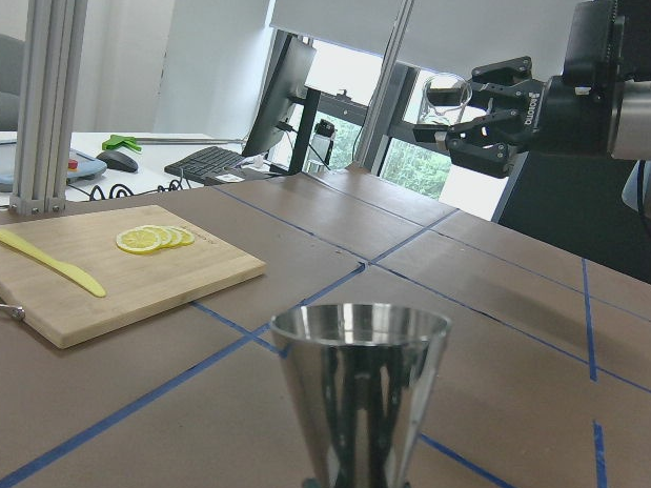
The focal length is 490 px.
### What's the distance from my viewpoint to the spot at pixel (222, 445)?
(1) 232 millimetres
(2) 411 millimetres
2

### Is the spot at pixel (495, 425) nearer to the point the photo was taken from than the spot at pixel (375, 399)?
(1) Yes
(2) No
2

### The spot at pixel (262, 138) — depth?
(1) 1327 millimetres
(2) 2691 millimetres
(3) 322 millimetres
(4) 654 millimetres
1

### Which object has the greater depth, the spot at pixel (49, 181) or the spot at pixel (190, 343)?
(1) the spot at pixel (190, 343)
(2) the spot at pixel (49, 181)
2

### Depth of the spot at pixel (391, 328) from the viewer?
(1) 205 millimetres
(2) 413 millimetres
1

### I want to know how far the spot at pixel (391, 328) is from the spot at pixel (222, 445).
(1) 271 millimetres
(2) 143 millimetres
1

